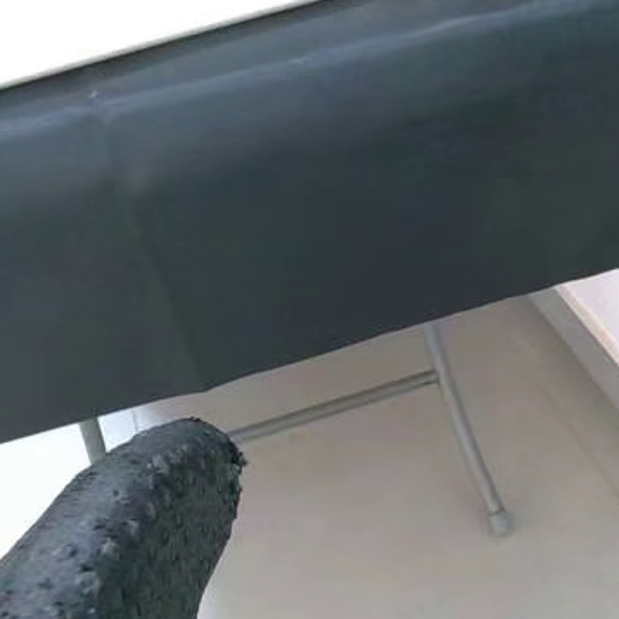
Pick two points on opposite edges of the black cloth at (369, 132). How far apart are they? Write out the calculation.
Actual size ~ 15.8 cm
Endpoints: (333, 0), (421, 320)
Apparent size = sqrt((421 - 333)**2 + (320 - 0)**2) = 332 px
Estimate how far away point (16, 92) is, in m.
0.243
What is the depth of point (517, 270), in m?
0.358
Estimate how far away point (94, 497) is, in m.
0.071
